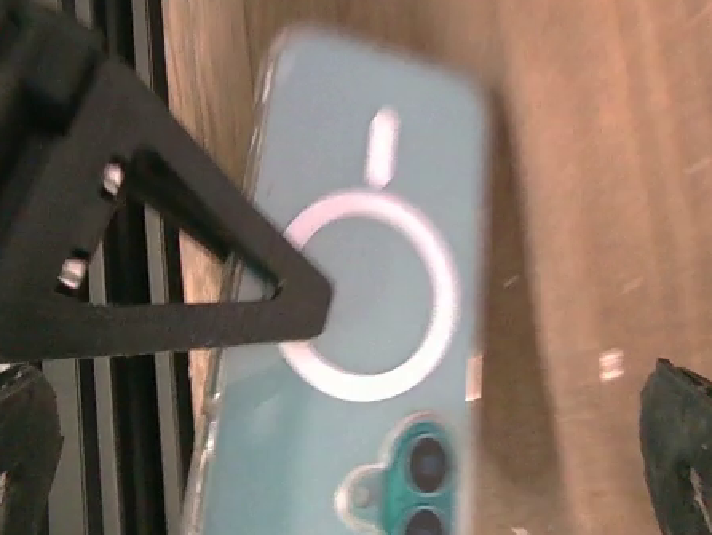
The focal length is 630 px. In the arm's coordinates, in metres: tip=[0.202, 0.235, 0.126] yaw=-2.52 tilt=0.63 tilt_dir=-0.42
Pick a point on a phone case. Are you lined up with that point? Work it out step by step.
Phone case: at (334, 455)
Going straight down, the gripper lands at: (454, 330)
Gap right in the image ≈ -0.026 m
Gap up in the image ≈ -0.029 m
Image right, in the arm's axes = (cos(yaw), sin(yaw)) = (cos(-2.52), sin(-2.52)) = (-0.813, -0.582)
Image up, in the arm's axes = (-sin(yaw), cos(yaw)) = (0.582, -0.813)
Move = gap right · image right + gap up · image up = -0.026 · (-0.813, -0.582) + (-0.029) · (0.582, -0.813) = (0.004, 0.039) m
Target = tip + move = (0.202, 0.235) + (0.004, 0.039) = (0.206, 0.274) m
Length of the move = √(0.004² + 0.039²) = 0.039 m
Lined up (within 0.02 m)? 0.039 ≥ 0.02, so no
